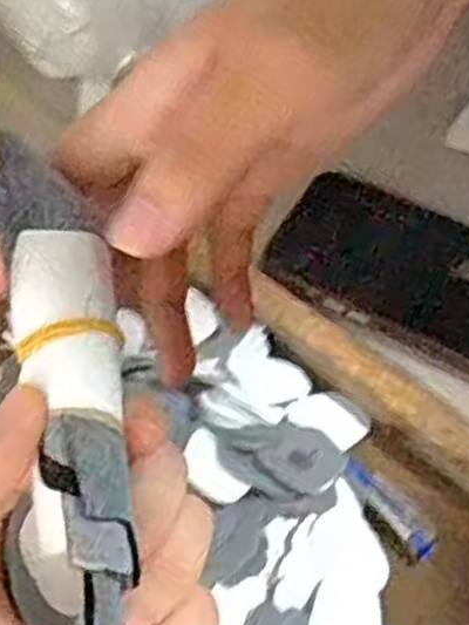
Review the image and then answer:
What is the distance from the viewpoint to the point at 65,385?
22.4cm

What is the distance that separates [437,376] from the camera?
0.46 meters

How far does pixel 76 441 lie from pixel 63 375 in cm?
1.8

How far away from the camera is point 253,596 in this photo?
382 millimetres

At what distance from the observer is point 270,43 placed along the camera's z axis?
0.23 meters

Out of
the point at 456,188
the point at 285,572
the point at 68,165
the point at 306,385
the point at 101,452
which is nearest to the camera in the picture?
the point at 101,452

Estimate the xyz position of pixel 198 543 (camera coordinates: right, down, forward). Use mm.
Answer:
(-10, 63, 253)

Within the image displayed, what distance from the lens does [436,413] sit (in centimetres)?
43.9

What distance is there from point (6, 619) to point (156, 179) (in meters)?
0.11

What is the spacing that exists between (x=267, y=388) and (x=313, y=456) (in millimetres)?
43

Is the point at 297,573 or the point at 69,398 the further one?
the point at 297,573

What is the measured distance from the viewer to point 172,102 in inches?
9.83

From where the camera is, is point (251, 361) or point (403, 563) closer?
point (403, 563)

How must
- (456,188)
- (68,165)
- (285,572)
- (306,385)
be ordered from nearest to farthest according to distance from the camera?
(68,165)
(285,572)
(306,385)
(456,188)

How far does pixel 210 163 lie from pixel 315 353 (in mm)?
246

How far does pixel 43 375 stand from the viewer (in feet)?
0.74

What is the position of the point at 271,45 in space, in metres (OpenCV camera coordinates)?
(0.009, -0.066, 0.224)

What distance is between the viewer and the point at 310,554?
0.40 meters

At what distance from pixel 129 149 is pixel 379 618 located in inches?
9.46

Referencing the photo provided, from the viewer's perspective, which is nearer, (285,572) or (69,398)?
(69,398)

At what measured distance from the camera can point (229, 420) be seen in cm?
42.1

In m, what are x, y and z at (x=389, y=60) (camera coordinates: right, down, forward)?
(0.041, -0.066, 0.240)

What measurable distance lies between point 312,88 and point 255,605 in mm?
233
